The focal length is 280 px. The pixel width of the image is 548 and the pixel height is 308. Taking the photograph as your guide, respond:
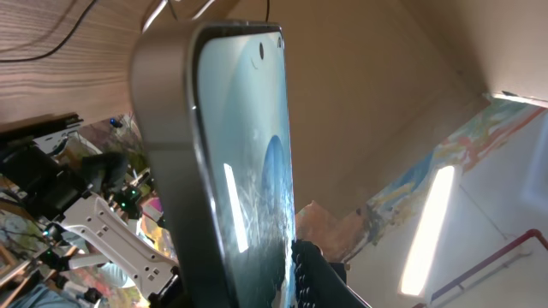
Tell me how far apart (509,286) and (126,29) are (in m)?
3.057

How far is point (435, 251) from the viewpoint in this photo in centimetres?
244.0

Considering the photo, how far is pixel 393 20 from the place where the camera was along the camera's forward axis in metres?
0.804

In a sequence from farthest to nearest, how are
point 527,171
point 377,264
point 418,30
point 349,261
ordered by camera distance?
point 349,261, point 377,264, point 527,171, point 418,30

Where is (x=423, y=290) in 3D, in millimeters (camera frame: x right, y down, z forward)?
(1241, 1128, 2289)

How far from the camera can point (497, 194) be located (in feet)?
8.404

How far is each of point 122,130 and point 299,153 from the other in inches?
75.83

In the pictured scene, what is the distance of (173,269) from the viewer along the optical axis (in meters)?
0.424

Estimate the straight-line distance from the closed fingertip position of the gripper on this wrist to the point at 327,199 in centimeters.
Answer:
94.6

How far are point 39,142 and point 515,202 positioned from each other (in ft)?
10.676

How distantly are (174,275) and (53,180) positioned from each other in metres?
0.253

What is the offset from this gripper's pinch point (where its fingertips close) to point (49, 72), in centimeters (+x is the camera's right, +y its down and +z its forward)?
(-33.1, -15.6, 31.0)

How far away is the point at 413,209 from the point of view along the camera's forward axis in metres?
2.990

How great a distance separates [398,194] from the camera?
2.960 m

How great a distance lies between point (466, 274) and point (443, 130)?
6.055 ft

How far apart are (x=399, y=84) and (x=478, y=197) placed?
8.135 feet

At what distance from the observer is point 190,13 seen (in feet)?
2.043

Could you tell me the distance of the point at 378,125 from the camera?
0.913 m

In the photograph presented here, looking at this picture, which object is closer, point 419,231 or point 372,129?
point 372,129

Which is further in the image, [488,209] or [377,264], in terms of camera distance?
[377,264]

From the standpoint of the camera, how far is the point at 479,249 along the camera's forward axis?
96.11 inches

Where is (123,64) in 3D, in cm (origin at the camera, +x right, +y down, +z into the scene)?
(-30.8, -18.5, 56.3)

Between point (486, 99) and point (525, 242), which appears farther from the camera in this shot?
point (525, 242)

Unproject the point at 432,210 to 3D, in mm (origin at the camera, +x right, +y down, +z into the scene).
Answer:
(1446, 502, 2517)

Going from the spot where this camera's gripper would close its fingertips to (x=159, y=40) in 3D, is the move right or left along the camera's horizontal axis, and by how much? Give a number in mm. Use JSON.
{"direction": "left", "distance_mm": 17}

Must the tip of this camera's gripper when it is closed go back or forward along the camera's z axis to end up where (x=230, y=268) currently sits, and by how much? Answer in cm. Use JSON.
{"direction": "back", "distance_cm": 4.1}

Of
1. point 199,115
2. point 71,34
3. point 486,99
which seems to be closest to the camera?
point 199,115
